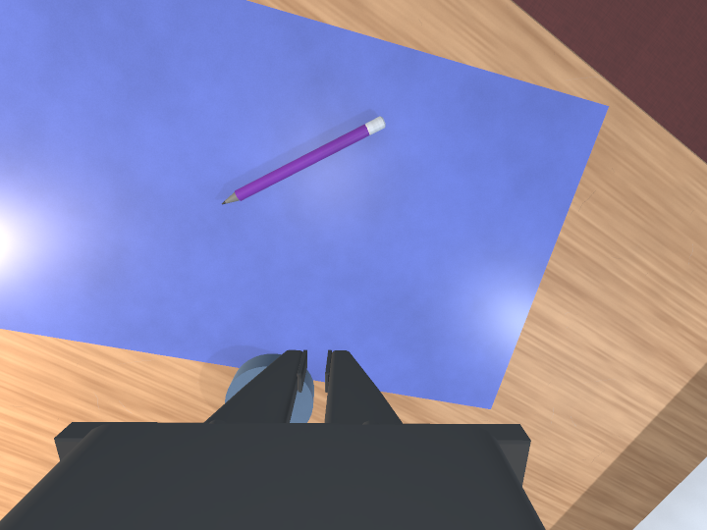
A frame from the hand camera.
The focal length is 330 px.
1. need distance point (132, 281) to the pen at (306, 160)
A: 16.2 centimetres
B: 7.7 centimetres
A: 16.2 centimetres
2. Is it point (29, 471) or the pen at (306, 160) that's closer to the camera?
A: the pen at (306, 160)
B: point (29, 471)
A: the pen at (306, 160)
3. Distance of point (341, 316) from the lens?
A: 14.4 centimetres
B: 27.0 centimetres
B: 27.0 centimetres
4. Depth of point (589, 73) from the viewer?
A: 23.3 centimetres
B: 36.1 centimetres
A: 23.3 centimetres
